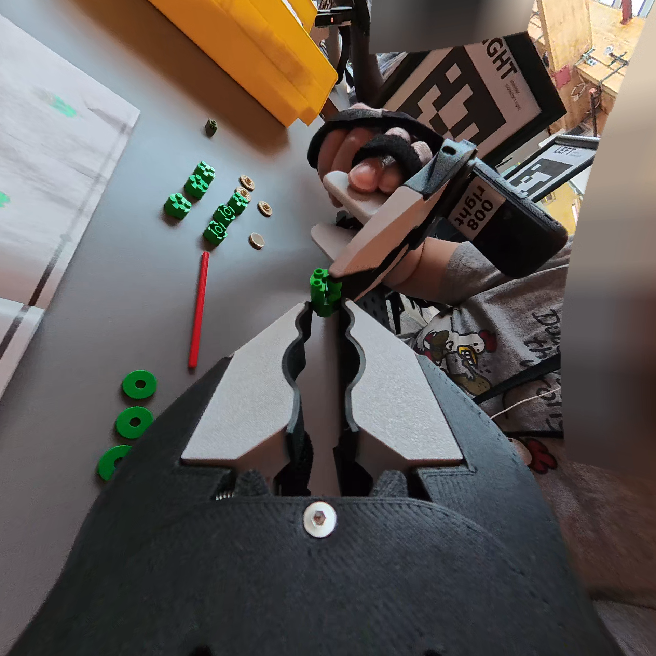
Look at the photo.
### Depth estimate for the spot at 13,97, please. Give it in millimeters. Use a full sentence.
The distance from the camera to the spot at 13,97 is 162 millimeters.

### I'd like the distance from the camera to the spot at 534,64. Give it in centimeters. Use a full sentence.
The estimated depth of the spot at 534,64 from the camera is 43.6 centimeters.

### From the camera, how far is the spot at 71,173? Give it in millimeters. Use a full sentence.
The spot at 71,173 appears at a camera distance of 169 millimeters.

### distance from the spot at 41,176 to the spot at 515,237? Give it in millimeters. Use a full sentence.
The straight-line distance between the spot at 41,176 and the spot at 515,237 is 303 millimeters.

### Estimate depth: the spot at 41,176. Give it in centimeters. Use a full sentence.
Seen from the camera, the spot at 41,176 lies at a depth of 15.6 centimeters.

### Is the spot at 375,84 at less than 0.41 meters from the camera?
no

